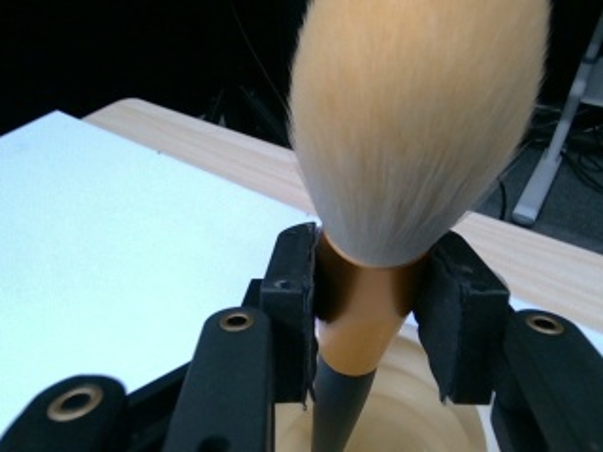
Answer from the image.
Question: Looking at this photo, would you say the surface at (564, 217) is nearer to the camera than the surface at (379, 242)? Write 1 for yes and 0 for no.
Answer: 0

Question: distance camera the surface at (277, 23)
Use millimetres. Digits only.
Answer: 1329

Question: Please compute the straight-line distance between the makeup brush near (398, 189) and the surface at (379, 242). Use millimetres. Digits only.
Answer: 13

